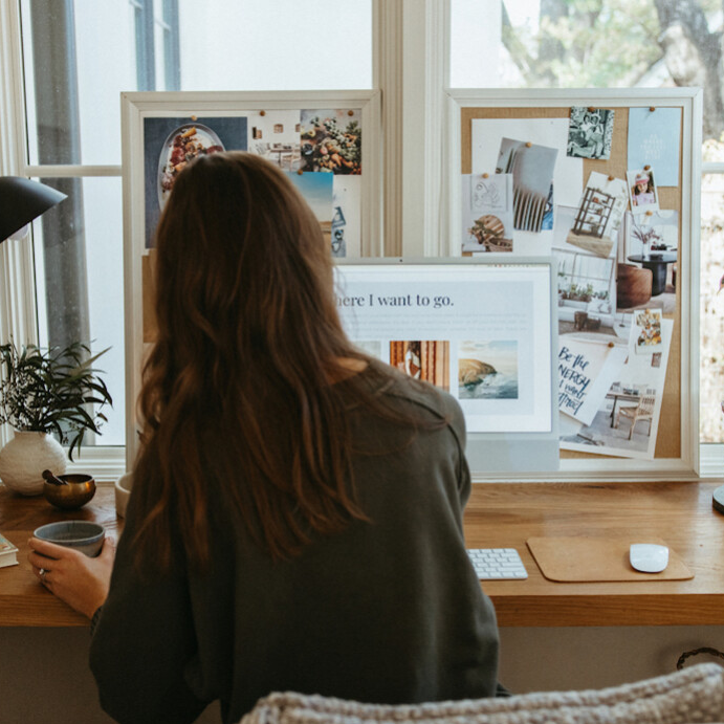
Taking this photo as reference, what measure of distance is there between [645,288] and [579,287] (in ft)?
0.44

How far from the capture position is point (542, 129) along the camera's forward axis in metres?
1.56

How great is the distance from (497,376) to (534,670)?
2.09ft

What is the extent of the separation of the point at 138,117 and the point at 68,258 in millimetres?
379

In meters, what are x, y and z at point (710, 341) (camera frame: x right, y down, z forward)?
(0.80, -0.05, 1.78)

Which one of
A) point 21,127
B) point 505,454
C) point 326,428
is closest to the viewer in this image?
point 326,428

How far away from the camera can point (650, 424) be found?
1.57 m

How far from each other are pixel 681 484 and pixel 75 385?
1.22 m

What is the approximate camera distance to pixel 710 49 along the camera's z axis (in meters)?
1.69

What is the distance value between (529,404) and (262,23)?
3.31 ft

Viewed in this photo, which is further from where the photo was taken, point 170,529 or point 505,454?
point 505,454

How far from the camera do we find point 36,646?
1575 millimetres

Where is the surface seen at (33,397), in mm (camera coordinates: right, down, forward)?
(-668, 72, 1604)

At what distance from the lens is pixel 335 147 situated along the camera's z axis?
5.16 feet

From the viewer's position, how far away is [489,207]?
1578 mm

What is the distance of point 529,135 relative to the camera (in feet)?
5.14

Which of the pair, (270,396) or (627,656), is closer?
(270,396)

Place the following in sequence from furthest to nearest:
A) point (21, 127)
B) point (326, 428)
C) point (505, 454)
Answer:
1. point (21, 127)
2. point (505, 454)
3. point (326, 428)

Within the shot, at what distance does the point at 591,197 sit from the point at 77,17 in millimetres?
1170

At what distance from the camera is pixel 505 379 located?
4.72 feet

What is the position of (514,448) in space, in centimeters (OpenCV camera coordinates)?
(28, 16, 143)

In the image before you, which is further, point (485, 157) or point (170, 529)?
point (485, 157)

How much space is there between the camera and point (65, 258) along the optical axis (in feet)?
5.78
